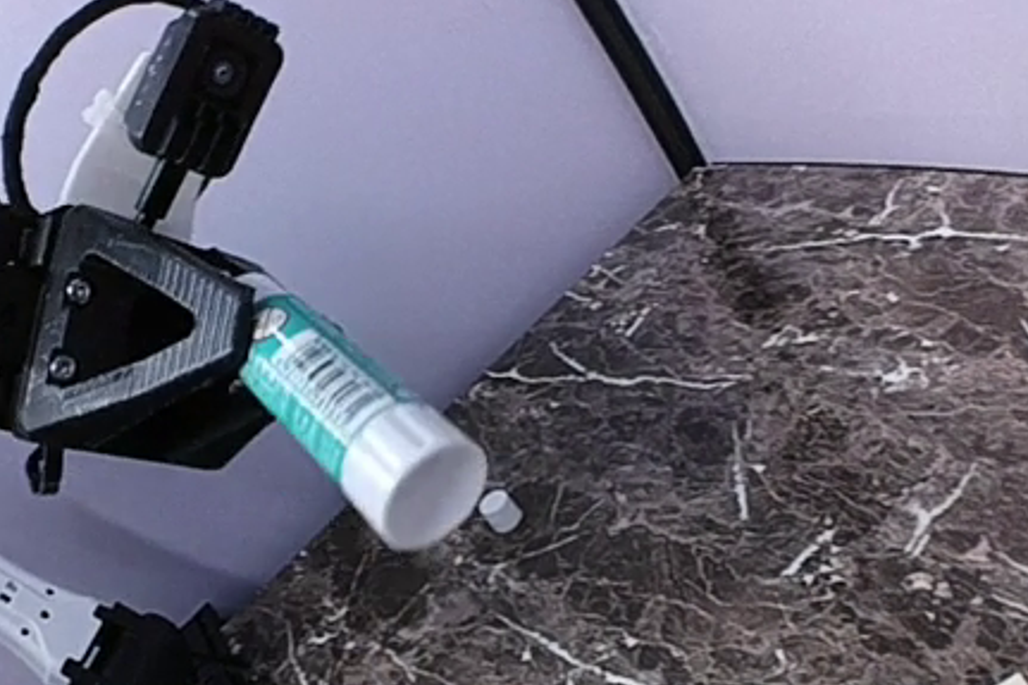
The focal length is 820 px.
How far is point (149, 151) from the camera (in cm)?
22.6
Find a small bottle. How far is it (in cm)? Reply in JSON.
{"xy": [399, 459], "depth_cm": 13.9}
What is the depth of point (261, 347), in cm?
16.9
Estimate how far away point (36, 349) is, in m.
0.203
